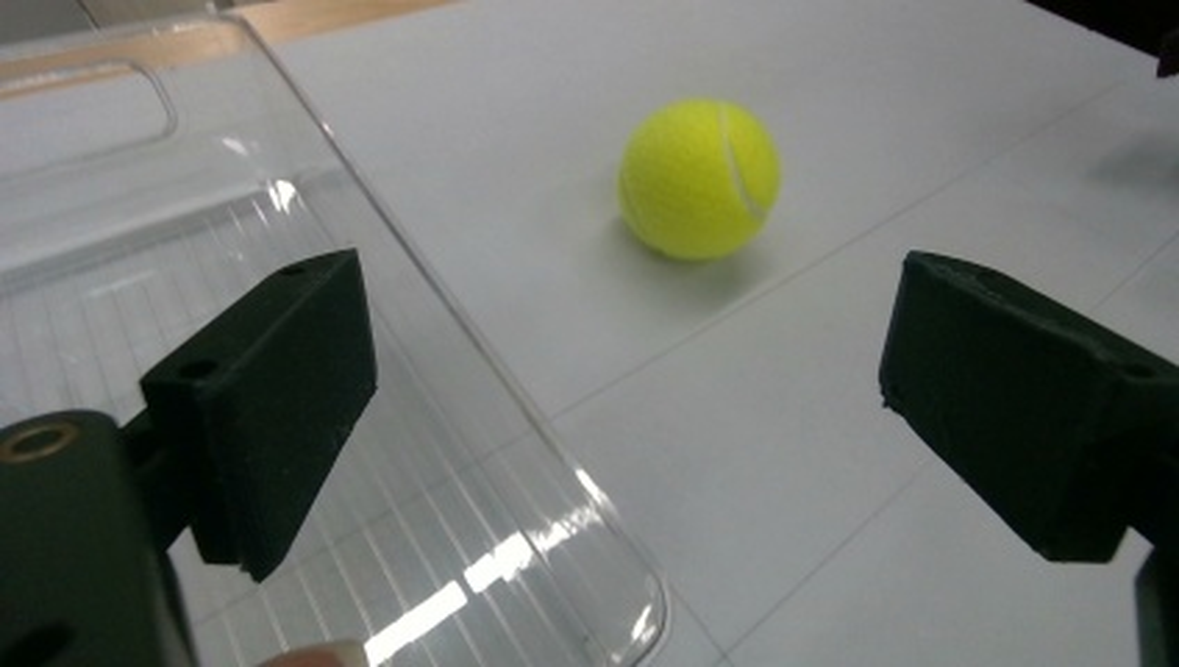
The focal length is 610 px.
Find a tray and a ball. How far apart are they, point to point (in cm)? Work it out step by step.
Tray: at (126, 179), depth ≈ 27.1 cm
Ball: at (702, 176), depth ≈ 22.8 cm
Gap across the image ≈ 25.2 cm
Depth gap = 27.1 − 22.8 = 4.3 cm
Distance = √(gap across the image² + depth gap²) = √(25.2² + 4.3²) = 25.6 cm
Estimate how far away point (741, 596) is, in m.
0.184
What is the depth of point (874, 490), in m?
0.212
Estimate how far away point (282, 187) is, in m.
0.277
